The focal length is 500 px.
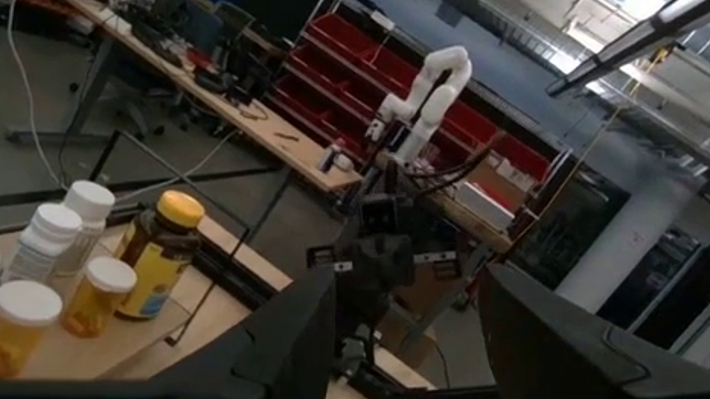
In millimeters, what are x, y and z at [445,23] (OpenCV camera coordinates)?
(878, -1697, 4752)

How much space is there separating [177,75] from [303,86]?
224.5cm

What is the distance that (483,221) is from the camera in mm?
2400

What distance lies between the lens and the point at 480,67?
187.38 inches

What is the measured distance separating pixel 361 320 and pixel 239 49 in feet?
9.10

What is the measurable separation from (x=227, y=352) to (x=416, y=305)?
2.87 meters

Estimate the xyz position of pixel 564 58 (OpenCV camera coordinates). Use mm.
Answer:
(1956, -1314, 4544)

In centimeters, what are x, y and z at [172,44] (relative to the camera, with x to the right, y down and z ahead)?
(-95.7, -81.3, 262.9)

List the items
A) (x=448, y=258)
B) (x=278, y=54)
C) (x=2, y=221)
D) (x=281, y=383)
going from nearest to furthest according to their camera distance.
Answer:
(x=281, y=383), (x=448, y=258), (x=2, y=221), (x=278, y=54)

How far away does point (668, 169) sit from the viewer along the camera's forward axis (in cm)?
466.5

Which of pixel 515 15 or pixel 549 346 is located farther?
pixel 515 15

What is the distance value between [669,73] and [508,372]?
15.438ft

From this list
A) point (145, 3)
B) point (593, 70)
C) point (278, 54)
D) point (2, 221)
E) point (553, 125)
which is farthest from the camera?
point (553, 125)

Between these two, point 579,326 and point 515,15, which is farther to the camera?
point 515,15

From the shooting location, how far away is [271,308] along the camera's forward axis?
0.08 metres

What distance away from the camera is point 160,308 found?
575 mm

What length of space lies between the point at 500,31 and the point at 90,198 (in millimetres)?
4757

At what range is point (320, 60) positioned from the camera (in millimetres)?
4483

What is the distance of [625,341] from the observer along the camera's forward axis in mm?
70

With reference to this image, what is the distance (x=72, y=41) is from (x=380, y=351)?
15.204ft

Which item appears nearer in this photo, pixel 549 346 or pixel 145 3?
pixel 549 346

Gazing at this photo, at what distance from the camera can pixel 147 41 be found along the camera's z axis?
246.6cm

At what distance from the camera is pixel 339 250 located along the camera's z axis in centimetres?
60.8
